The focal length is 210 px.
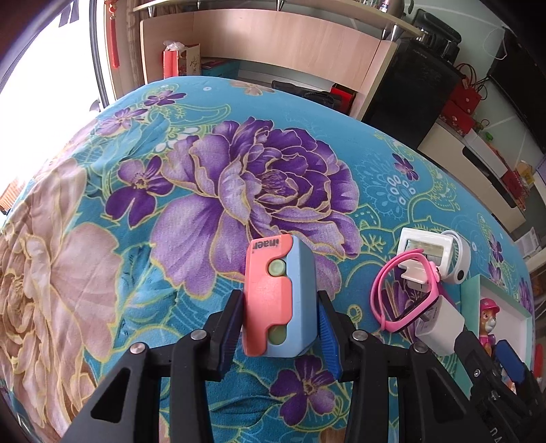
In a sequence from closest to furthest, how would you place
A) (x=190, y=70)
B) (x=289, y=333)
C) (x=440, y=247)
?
(x=289, y=333) → (x=440, y=247) → (x=190, y=70)

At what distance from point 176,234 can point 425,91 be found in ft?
4.035

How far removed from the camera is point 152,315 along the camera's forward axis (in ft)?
0.371

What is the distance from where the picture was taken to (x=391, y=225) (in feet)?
0.614

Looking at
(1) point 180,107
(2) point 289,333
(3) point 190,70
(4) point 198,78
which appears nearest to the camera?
(2) point 289,333

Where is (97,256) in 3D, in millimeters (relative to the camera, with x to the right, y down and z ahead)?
(-140, 13, 119)

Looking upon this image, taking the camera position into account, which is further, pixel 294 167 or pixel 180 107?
pixel 180 107

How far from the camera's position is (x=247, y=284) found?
0.375 feet

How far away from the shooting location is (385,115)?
0.888 metres

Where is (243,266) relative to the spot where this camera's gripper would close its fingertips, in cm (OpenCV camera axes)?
(-2.3, -1.7, 1.3)

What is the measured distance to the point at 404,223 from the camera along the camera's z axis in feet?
0.631

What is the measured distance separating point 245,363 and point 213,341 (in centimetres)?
5.3

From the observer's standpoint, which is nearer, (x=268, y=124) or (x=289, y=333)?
(x=289, y=333)

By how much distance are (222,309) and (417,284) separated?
0.161 m

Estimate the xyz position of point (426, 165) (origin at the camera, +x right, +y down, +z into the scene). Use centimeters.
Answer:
(23.9, -12.0, 25.6)

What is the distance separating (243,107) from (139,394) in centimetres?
30.4

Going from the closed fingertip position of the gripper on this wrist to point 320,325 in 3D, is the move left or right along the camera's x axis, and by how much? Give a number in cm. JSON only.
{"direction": "right", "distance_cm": 2.2}

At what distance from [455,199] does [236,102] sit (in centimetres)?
36.4

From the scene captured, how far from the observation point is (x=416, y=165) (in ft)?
0.807

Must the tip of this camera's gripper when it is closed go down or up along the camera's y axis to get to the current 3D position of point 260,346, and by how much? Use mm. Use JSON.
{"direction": "down", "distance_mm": 19}

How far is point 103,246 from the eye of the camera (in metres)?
0.124

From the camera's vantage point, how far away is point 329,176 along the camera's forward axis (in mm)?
202

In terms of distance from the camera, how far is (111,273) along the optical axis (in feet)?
0.386

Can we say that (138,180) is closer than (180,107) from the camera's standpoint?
Yes

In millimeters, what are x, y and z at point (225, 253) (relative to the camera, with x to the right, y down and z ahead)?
(-37, 9, 145)

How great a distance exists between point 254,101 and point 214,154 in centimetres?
13.8

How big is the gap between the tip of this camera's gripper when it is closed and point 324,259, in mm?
49
